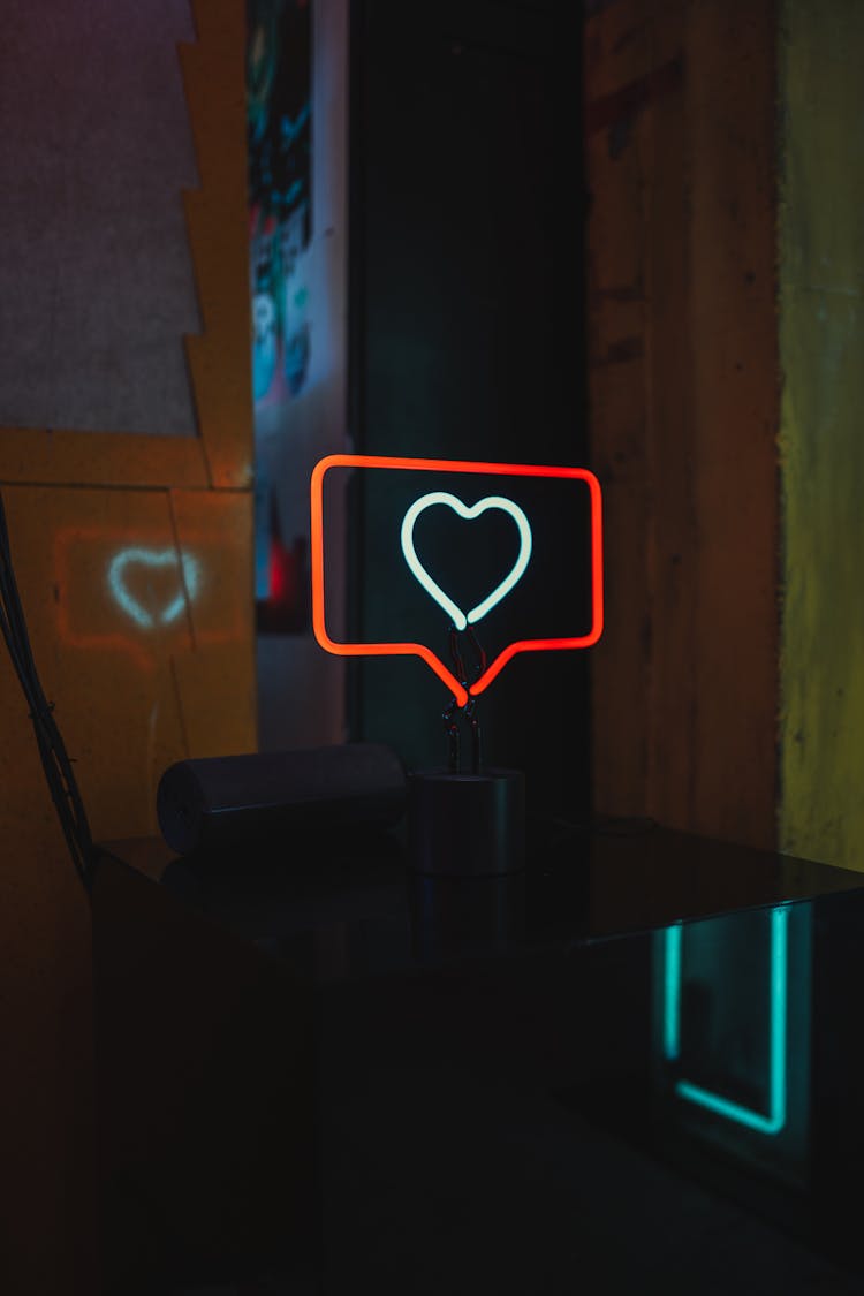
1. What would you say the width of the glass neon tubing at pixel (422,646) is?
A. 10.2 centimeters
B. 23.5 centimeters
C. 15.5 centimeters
B. 23.5 centimeters
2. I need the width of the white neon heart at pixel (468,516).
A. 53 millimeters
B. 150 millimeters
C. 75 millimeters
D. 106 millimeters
D. 106 millimeters
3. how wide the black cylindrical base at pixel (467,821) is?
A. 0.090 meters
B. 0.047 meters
A. 0.090 meters
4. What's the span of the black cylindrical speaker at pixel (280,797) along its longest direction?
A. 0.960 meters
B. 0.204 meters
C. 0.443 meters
B. 0.204 meters
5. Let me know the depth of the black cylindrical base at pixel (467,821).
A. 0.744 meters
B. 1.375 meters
B. 1.375 meters
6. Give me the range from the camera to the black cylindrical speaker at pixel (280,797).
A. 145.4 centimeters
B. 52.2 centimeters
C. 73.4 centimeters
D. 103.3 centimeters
A. 145.4 centimeters
